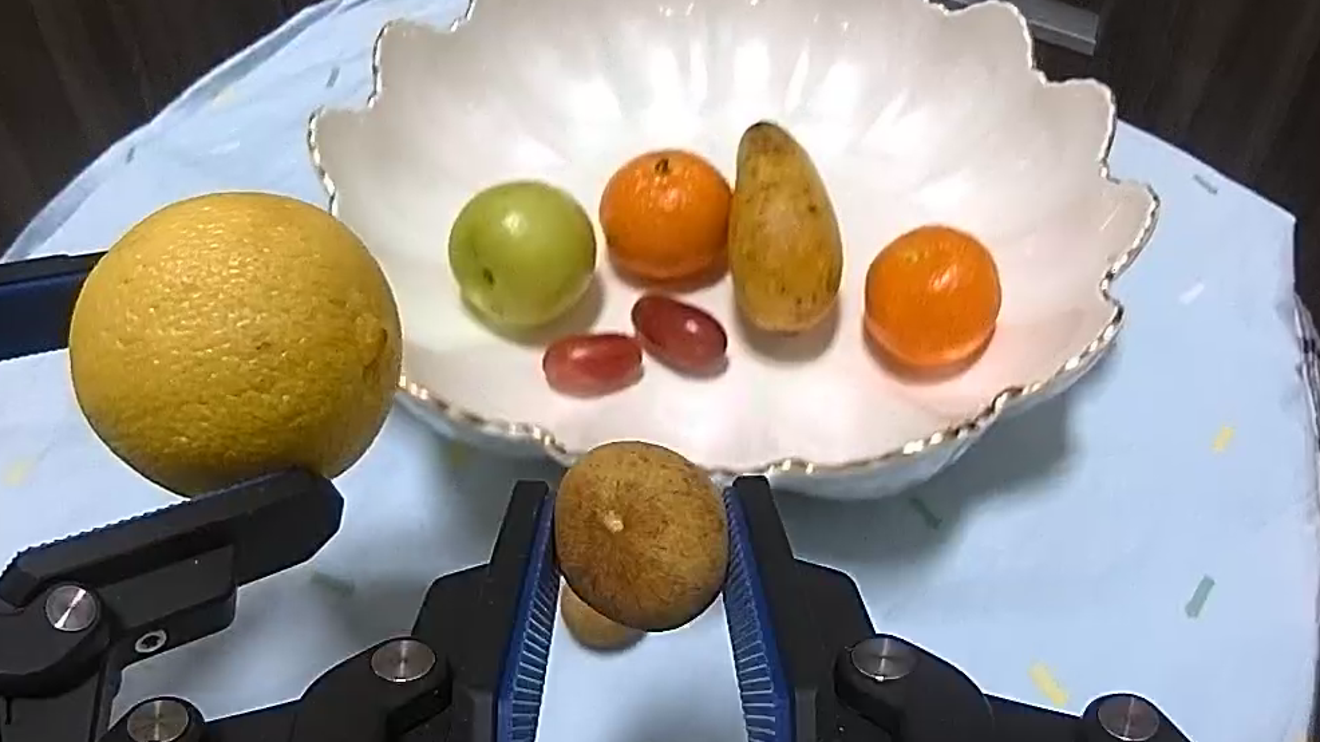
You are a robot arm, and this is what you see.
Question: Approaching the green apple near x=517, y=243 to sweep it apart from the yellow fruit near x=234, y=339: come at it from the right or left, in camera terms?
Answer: left

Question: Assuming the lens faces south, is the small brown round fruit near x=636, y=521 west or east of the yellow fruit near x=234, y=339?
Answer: west

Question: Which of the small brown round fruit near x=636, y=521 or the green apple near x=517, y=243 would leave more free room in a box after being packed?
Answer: the small brown round fruit

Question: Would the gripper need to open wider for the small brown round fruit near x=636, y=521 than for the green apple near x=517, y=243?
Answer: no

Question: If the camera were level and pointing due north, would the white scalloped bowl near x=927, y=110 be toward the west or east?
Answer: east

